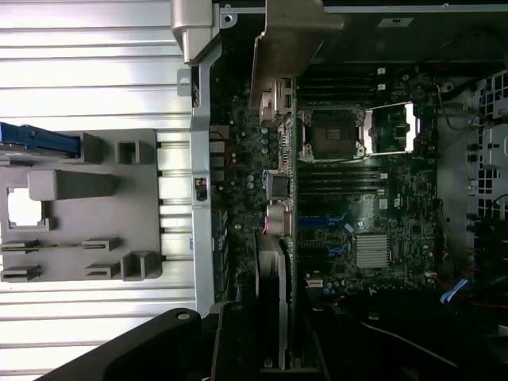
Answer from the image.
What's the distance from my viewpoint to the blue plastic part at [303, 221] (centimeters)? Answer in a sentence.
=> I'd say 42.0 cm.
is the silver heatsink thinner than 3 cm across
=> nope
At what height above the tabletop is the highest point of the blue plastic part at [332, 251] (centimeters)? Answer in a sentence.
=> It reaches 2.4 cm.
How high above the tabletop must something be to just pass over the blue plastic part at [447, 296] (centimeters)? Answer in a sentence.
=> It reaches 10.7 cm.
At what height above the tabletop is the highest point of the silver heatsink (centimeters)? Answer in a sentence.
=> Its top is 1.7 cm up.
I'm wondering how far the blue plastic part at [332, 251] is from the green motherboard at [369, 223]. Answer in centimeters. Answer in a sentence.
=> It's about 6.3 cm.
